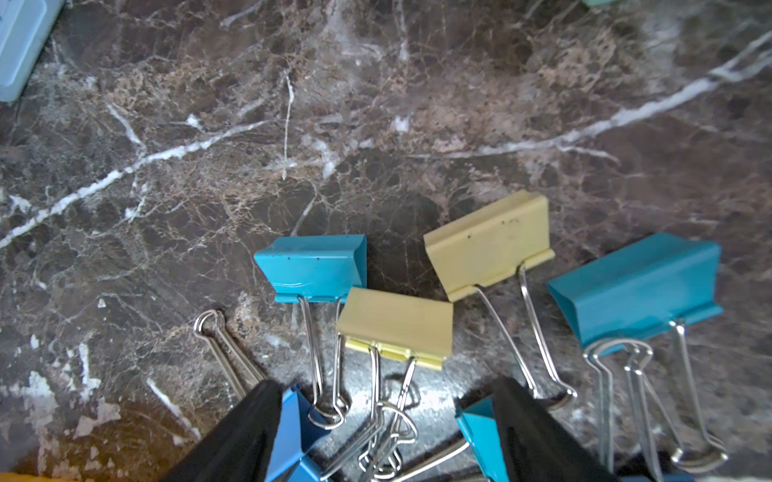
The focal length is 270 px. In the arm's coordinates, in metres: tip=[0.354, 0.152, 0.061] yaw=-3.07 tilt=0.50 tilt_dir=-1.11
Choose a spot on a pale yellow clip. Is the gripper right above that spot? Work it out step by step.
Pale yellow clip: at (405, 325)
Where the gripper would land: (401, 348)
Error right in the image ~ 0.004 m
Error up in the image ~ 0.016 m
Image right, in the arm's axes = (cos(yaw), sin(yaw)) = (cos(-3.07), sin(-3.07)) = (-0.997, -0.072)
Image up, in the arm's axes = (-sin(yaw), cos(yaw)) = (0.072, -0.997)
Move = error right * image right + error up * image up = 0.004 * (-0.997, -0.072) + 0.016 * (0.072, -0.997) = (-0.003, -0.016) m
Target = tip + move = (0.354, 0.152) + (-0.003, -0.016) = (0.351, 0.136) m
Length of the move = sqrt((-0.003)**2 + (-0.016)**2) = 0.016 m
Lined up (within 0.02 m)? 0.016 < 0.02, so yes
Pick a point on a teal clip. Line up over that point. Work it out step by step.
Teal clip: at (649, 285)
Where the gripper would land: (401, 348)
Error right in the image ~ 0.097 m
Error up in the image ~ 0.036 m
Image right, in the arm's axes = (cos(yaw), sin(yaw)) = (cos(-3.07), sin(-3.07)) = (-0.997, -0.072)
Image up, in the arm's axes = (-sin(yaw), cos(yaw)) = (0.072, -0.997)
Move = error right * image right + error up * image up = 0.097 * (-0.997, -0.072) + 0.036 * (0.072, -0.997) = (-0.094, -0.043) m
Target = tip + move = (0.354, 0.152) + (-0.094, -0.043) = (0.260, 0.109) m
Length of the move = sqrt((-0.094)**2 + (-0.043)**2) = 0.103 m
Lined up to begin with (within 0.02 m)? 0.103 >= 0.02, so no
